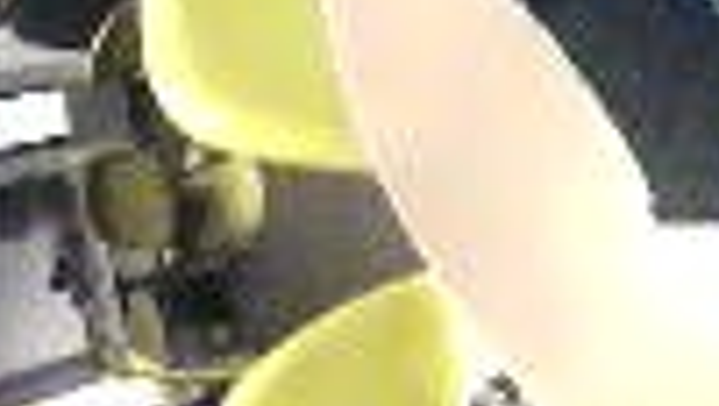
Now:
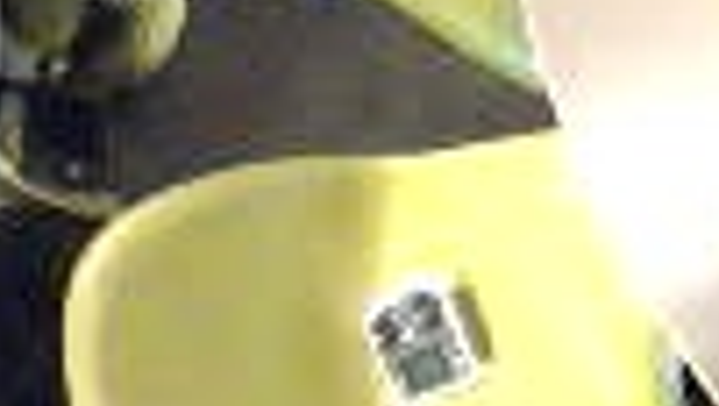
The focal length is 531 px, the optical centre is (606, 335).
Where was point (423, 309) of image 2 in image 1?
[503, 389]
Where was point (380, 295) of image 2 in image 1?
[468, 385]
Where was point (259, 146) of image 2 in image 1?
[362, 269]
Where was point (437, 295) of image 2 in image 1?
[510, 375]
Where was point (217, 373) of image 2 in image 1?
out of view
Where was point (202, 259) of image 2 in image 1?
[308, 403]
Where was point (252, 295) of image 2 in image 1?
out of view
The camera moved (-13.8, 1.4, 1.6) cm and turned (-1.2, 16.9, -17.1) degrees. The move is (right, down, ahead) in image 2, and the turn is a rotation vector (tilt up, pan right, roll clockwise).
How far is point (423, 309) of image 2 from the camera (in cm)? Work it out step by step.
In image 1: (503, 389)
Lens distortion: small
Without the rotation = (503, 389) rotated by (1.2, -16.9, 17.1) degrees = (316, 322)
Disparity in x = 316 − 423 = -107 px
Pixels from centre = 316 − 606 = -290 px
Depth = (focal length × move right − pixels from centre × move ahead) / disparity = (531 × (-13.8) − (-290) × 1.6) / (-107) = (-7327.8 − (-464)) / (-107) = -6863.8 / (-107) = 64.1 cm
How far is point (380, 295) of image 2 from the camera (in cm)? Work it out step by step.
In image 1: (468, 385)
Lens distortion: too large to triangulate
Depth ≈ 69.5 cm
